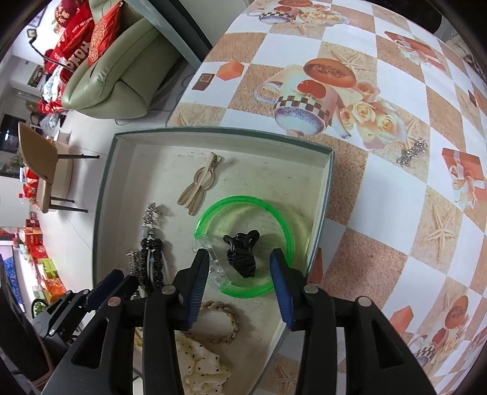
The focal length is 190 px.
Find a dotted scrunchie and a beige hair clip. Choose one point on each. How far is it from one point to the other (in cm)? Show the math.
Dotted scrunchie: pixel (201, 362), depth ≈ 12.0 cm
Beige hair clip: pixel (199, 185), depth ≈ 15.7 cm
Difference in the image plane ≈ 15.2 cm
Depth difference = 15.7 − 12.0 = 3.7 cm
Straight-line distance = √(difference in the image plane² + depth difference²) = √(15.2² + 3.7²) = 15.6 cm
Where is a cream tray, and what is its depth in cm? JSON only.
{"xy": [323, 194], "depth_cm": 10.7}
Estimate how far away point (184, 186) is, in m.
0.164
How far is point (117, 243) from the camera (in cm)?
19.2
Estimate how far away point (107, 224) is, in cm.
17.8
